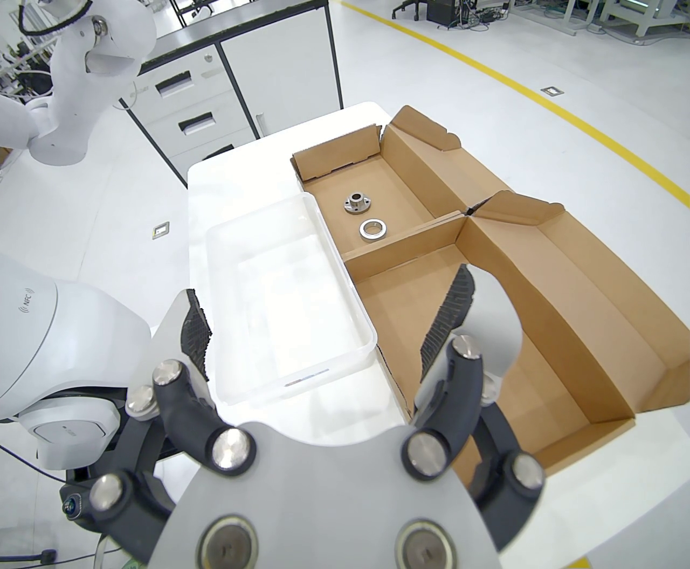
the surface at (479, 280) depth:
8.9cm
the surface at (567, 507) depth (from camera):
24.8cm
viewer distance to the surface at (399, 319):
39.7cm
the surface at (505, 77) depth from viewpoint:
196.2cm
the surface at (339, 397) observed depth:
35.8cm
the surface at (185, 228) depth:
160.5cm
